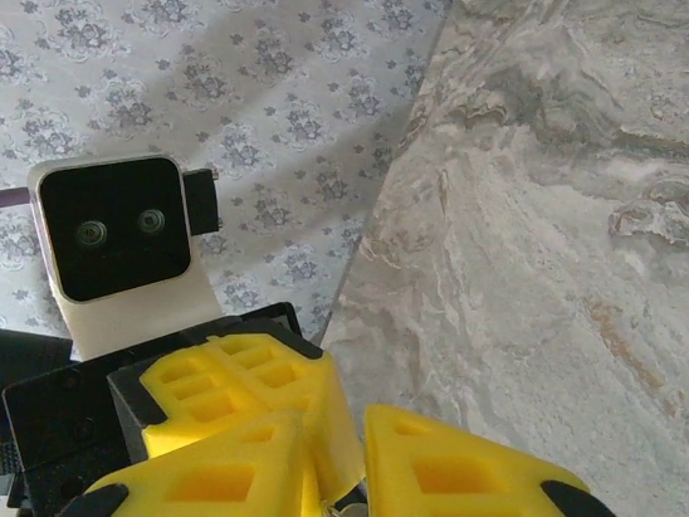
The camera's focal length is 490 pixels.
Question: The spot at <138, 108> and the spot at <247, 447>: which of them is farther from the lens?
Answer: The spot at <138, 108>.

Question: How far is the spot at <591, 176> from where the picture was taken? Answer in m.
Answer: 0.355 m.

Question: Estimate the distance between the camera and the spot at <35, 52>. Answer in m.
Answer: 0.470 m.

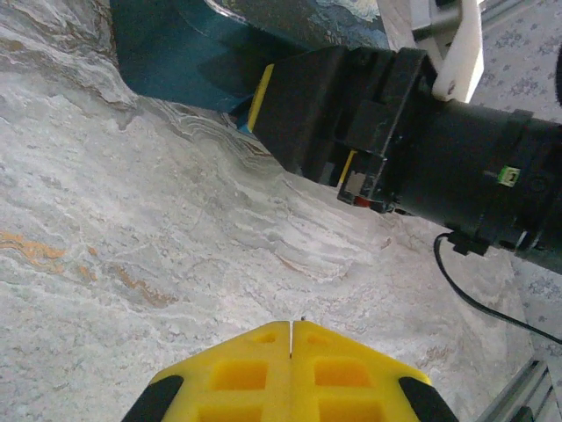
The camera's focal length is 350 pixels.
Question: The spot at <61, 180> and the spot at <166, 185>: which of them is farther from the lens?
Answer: The spot at <166, 185>.

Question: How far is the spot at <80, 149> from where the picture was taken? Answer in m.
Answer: 0.154 m.

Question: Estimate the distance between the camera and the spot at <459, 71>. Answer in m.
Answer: 0.148 m.

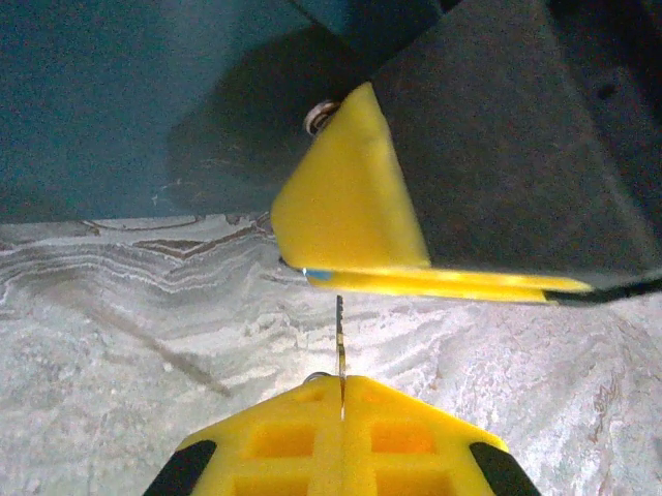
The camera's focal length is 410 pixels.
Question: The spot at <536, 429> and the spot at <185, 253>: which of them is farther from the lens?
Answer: The spot at <536, 429>.

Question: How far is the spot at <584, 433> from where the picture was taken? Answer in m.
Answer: 0.229 m.

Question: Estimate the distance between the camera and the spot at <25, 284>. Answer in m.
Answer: 0.104 m.

